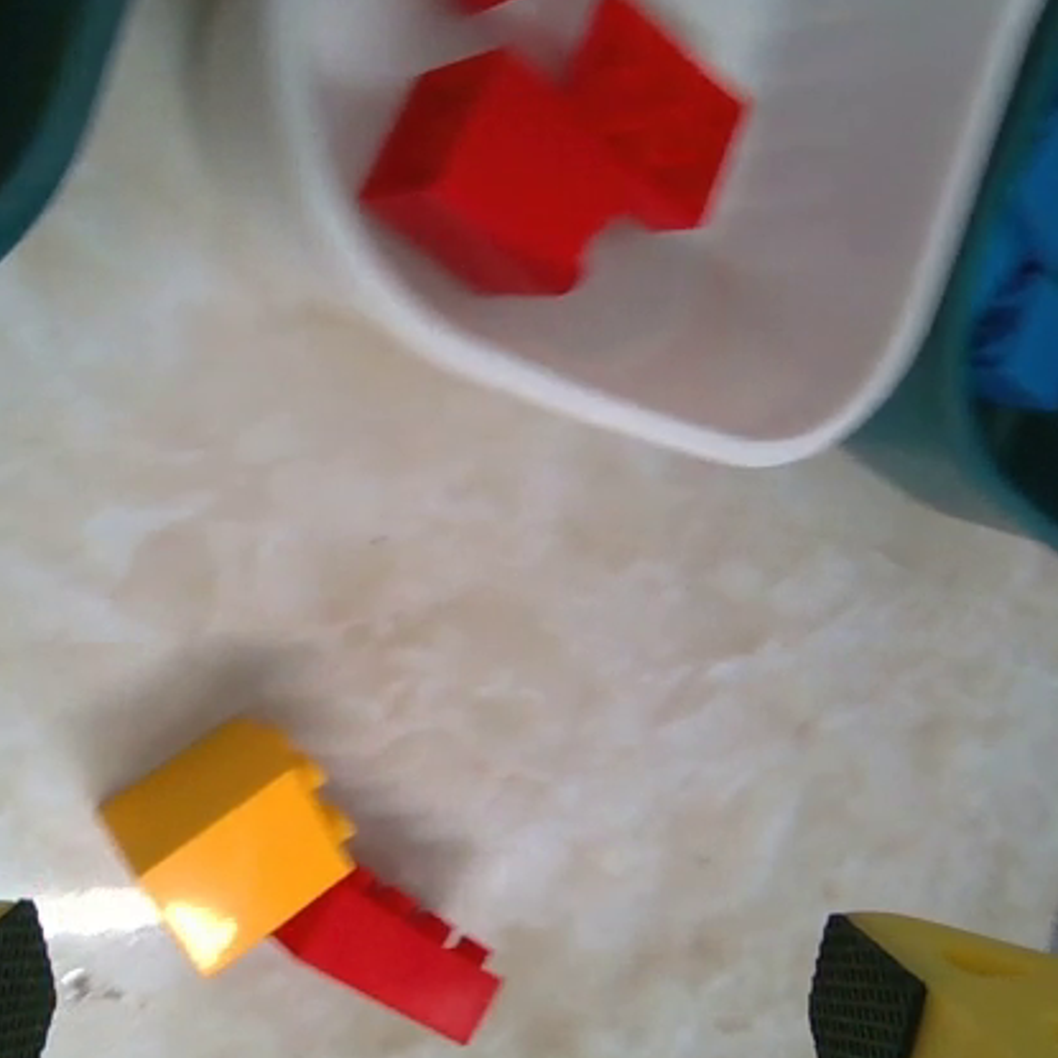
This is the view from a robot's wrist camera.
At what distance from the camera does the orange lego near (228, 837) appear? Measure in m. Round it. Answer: It's 0.20 metres away.
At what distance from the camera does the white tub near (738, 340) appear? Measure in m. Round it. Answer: It's 0.25 metres away.
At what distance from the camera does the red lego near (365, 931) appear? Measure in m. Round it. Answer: It's 0.23 metres away.
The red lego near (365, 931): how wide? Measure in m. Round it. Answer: I'd put it at 0.02 metres.
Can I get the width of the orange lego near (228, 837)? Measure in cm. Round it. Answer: Somewhere near 4 centimetres.
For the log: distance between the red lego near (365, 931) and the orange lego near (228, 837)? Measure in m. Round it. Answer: They're about 0.05 metres apart.
